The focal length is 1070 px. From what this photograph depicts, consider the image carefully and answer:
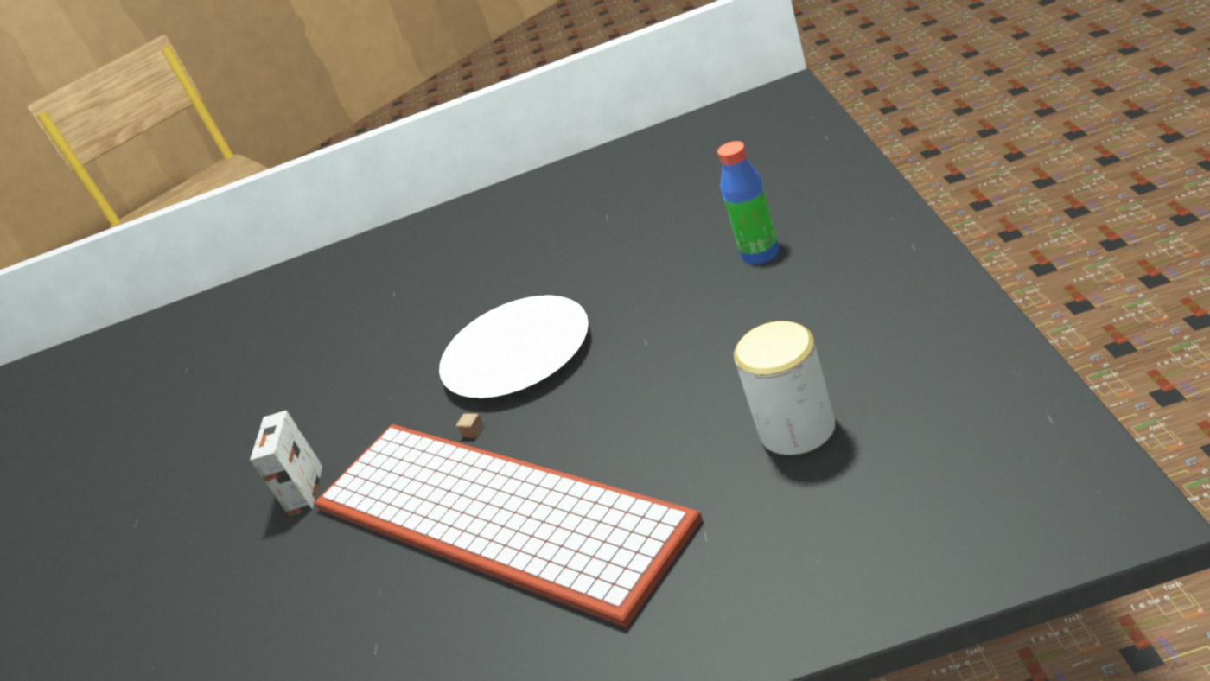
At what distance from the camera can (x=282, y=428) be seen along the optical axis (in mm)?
1179

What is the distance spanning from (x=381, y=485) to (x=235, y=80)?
3.453 m

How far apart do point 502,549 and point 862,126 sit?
2.392 m

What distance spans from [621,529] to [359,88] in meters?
3.860

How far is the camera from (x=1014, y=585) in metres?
0.831

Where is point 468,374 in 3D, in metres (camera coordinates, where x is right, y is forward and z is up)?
(-0.165, 1.290, -0.041)

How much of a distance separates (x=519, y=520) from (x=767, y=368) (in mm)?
286

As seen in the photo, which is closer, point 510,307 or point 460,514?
point 460,514

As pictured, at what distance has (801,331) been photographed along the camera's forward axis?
3.226ft

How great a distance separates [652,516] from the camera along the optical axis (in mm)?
991

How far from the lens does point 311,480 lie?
1212 millimetres

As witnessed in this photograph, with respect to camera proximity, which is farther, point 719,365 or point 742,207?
point 742,207

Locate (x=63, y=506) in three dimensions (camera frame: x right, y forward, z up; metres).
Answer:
(-0.689, 1.364, -0.212)

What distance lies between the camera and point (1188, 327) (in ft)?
6.797

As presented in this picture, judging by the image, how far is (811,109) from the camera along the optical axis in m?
1.568

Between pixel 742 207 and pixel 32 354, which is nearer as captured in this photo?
pixel 742 207

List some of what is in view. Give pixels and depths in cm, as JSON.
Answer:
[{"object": "bottle", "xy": [747, 206], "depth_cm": 124.8}, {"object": "keyboard", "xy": [515, 520], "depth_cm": 104.6}]

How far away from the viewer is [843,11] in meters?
3.807
